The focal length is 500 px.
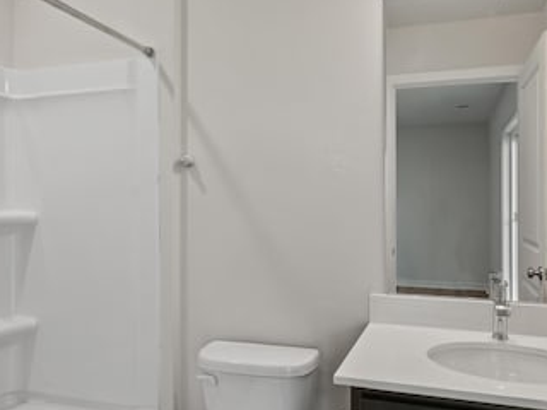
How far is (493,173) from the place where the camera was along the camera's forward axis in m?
1.67

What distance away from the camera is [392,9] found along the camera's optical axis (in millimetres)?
1732

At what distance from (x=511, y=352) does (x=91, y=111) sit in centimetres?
181

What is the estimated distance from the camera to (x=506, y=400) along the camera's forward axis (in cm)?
111

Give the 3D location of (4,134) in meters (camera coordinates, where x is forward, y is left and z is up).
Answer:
(2.21, 1.17, 0.31)

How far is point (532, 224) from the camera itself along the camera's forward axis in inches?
63.3

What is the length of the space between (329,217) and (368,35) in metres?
0.67

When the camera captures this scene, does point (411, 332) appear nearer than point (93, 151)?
Yes

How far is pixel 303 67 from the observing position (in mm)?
1843

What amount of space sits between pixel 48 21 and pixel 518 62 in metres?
1.90

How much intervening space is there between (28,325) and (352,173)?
153 centimetres

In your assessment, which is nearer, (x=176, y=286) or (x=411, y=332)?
(x=411, y=332)

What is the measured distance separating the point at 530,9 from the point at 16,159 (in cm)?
210

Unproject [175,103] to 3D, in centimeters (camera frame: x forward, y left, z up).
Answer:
(198, 38, 40)

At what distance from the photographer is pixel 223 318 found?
1.94 metres

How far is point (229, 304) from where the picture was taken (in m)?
1.93

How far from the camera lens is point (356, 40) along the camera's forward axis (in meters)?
1.78

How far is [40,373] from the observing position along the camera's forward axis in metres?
2.19

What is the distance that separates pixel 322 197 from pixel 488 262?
0.62 m

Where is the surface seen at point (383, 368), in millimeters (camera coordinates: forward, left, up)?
(1298, -293, -430)

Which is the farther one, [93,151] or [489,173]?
[93,151]
